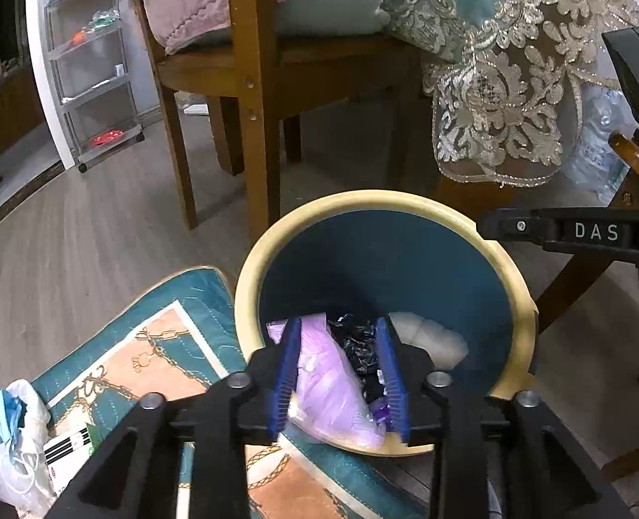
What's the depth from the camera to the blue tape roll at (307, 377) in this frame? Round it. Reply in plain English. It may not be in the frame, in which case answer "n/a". n/a
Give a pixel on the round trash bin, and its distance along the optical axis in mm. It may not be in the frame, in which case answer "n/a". (516, 276), 236 mm
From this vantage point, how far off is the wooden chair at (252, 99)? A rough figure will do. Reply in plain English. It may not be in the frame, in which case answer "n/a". Maybe 279 mm.
